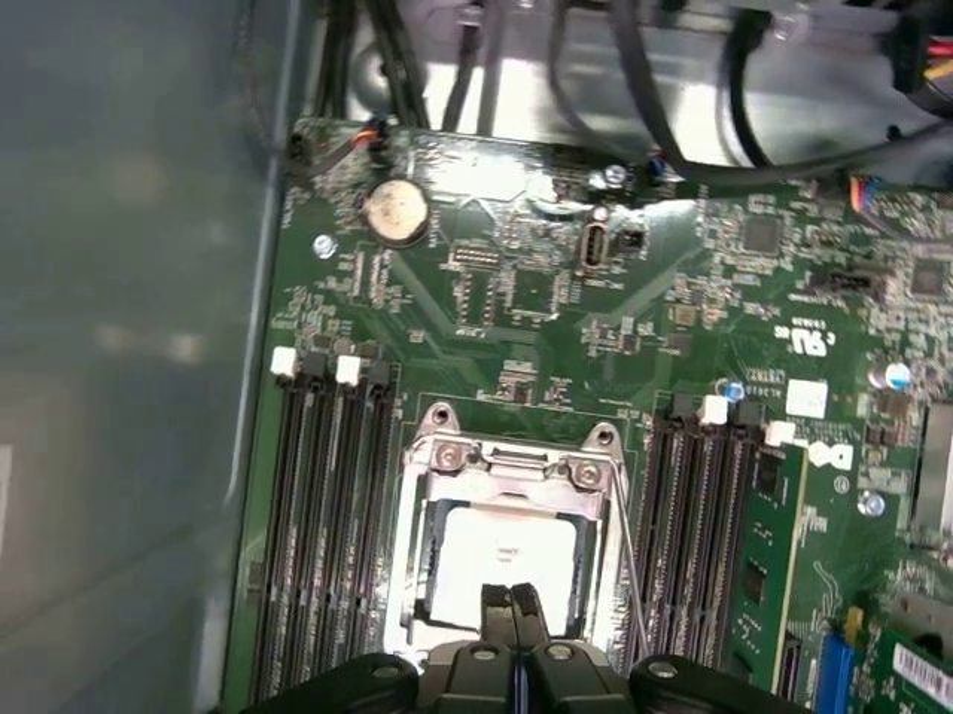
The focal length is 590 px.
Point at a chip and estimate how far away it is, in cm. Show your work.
Position in the image: (763, 231)
Edges: (759, 254), (764, 217)
Span in pixels = sqrt((764 - 759)**2 + (254 - 217)**2) = 37 px
Actual span ~ 1.3 cm
Depth = focal length * actual span / span in pixels = 590 * 1.3 / 37 = 20.7 cm
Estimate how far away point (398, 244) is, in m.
0.199
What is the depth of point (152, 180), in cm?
13.0
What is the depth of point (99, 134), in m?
0.111
